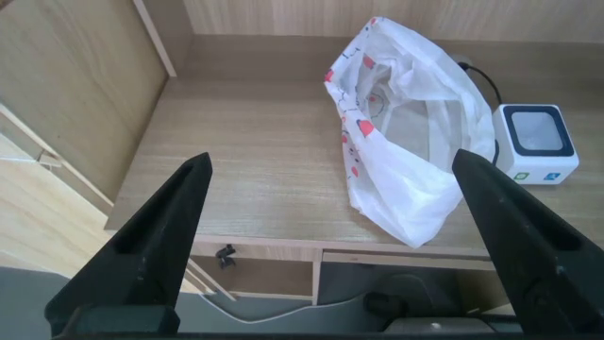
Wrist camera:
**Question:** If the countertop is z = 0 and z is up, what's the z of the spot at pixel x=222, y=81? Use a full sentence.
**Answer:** Relative to the countertop, the height of the spot at pixel x=222, y=81 is 0.0 centimetres.

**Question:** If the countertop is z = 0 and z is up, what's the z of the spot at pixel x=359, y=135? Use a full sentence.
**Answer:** Relative to the countertop, the height of the spot at pixel x=359, y=135 is 9.0 centimetres.

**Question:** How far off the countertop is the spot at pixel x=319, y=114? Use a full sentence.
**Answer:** Relative to the countertop, the height of the spot at pixel x=319, y=114 is 0.0 centimetres.

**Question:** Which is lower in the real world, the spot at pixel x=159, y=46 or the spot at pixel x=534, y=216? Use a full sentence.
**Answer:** The one that's lower is the spot at pixel x=159, y=46.

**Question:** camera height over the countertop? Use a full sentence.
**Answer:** The lens's height over the countertop is 40.5 centimetres.

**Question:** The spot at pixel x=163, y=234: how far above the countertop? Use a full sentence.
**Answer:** Relative to the countertop, the height of the spot at pixel x=163, y=234 is 32.3 centimetres.

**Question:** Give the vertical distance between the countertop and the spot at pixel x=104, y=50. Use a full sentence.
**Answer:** The spot at pixel x=104, y=50 is 12.7 centimetres above the countertop.

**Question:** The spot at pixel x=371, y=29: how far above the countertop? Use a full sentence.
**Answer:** The spot at pixel x=371, y=29 is 11.3 centimetres above the countertop.

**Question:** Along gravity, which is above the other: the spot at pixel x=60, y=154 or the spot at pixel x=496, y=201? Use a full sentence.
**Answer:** The one that's higher is the spot at pixel x=496, y=201.

